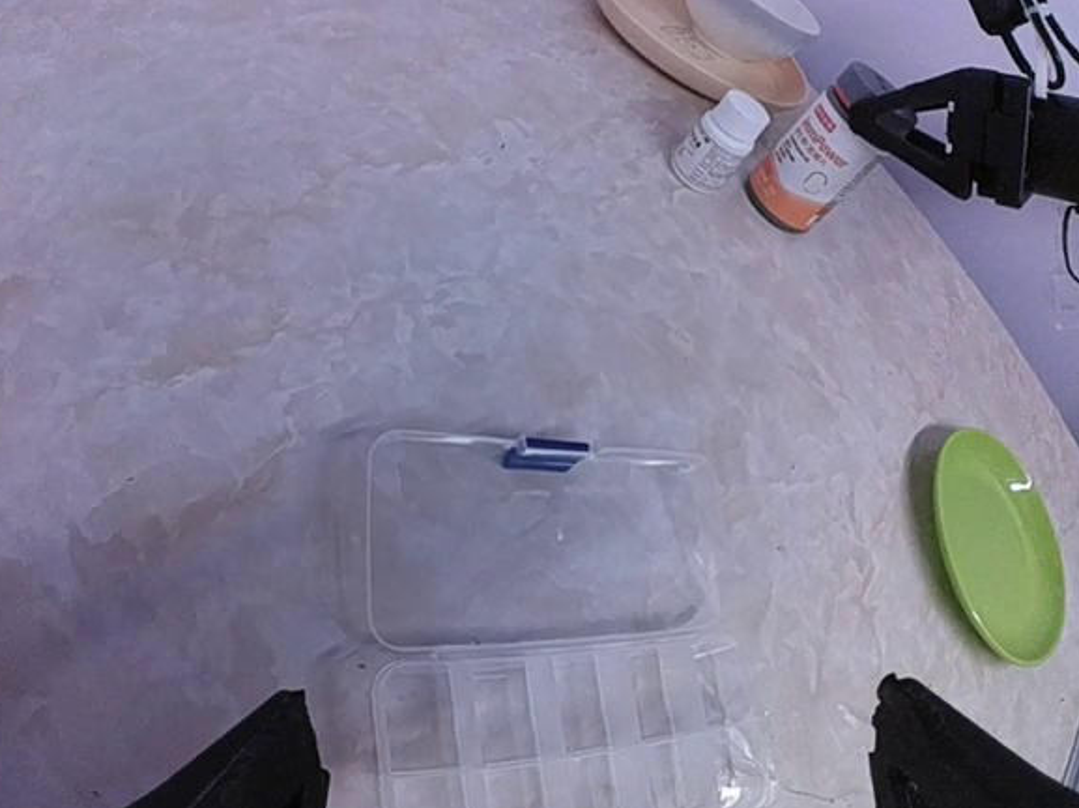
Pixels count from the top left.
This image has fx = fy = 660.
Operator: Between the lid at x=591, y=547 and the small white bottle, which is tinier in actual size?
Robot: small white bottle
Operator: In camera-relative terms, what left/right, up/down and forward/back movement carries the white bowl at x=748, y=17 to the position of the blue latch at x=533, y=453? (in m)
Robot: left by 0.139, down by 0.306, back by 0.209
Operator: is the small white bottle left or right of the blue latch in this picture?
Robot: right
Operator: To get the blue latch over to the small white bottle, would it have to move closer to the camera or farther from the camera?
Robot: farther
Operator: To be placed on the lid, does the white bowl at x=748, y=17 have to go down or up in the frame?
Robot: down
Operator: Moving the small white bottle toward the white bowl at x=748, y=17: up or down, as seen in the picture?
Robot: up
